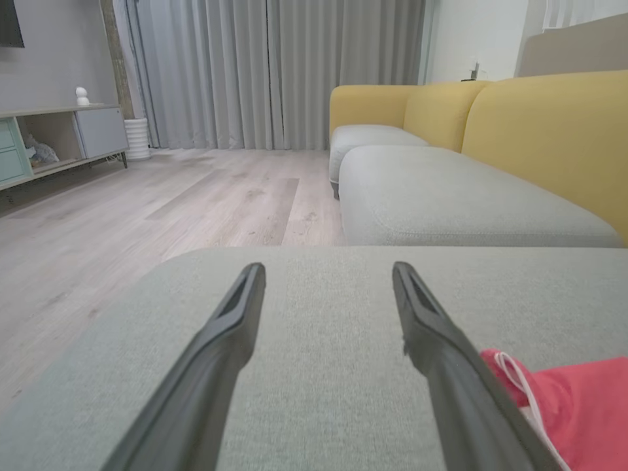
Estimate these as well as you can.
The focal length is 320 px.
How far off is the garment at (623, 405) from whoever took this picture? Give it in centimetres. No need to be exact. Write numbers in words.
seventeen centimetres
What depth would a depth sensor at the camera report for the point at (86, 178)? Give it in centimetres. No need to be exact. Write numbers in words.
two hundred forty-one centimetres
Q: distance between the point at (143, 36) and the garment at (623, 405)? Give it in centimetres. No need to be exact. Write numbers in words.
four hundred twenty-nine centimetres
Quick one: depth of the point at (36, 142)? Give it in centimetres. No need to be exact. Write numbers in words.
two hundred ten centimetres
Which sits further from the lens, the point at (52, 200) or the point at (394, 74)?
the point at (394, 74)
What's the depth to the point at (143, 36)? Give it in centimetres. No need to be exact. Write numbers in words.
three hundred thirty-five centimetres
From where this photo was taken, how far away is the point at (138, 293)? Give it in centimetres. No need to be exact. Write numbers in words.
forty centimetres
